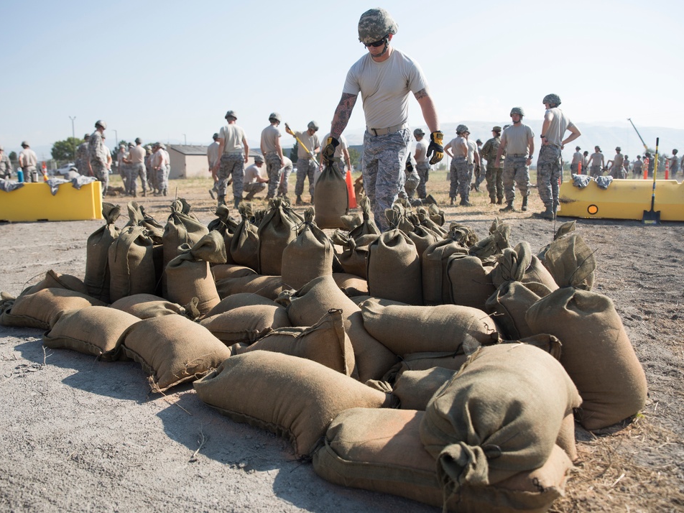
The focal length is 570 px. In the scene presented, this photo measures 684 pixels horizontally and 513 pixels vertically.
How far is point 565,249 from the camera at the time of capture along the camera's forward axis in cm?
269

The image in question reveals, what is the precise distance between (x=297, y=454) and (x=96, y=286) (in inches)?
104

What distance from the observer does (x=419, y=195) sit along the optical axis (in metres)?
15.2

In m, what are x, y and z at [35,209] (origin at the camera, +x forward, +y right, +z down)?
(11.22, -6.06, -0.93)

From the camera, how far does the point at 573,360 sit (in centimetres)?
252

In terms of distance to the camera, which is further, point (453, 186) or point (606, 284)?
point (453, 186)

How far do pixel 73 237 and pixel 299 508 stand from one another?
8.24 m

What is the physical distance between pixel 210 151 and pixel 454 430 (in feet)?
46.9

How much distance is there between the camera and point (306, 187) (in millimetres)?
21885

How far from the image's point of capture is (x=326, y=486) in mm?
2123

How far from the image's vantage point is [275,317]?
3.26m

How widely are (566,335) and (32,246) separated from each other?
7.85 m

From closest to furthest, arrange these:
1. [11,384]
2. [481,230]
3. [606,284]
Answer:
[11,384] → [606,284] → [481,230]

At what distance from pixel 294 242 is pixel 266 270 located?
64cm

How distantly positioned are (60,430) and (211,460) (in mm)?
759

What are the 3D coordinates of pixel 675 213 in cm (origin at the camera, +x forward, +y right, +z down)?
(1063, 622, -81)

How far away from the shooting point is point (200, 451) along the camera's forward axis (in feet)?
7.78

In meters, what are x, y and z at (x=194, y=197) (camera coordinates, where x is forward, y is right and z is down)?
(18.37, -4.78, -1.92)

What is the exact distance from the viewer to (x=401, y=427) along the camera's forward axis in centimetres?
211

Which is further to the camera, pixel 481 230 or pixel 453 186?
pixel 453 186

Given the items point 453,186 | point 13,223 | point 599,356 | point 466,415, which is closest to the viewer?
point 466,415

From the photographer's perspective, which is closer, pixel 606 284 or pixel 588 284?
pixel 588 284

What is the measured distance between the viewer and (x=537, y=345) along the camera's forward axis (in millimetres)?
2472
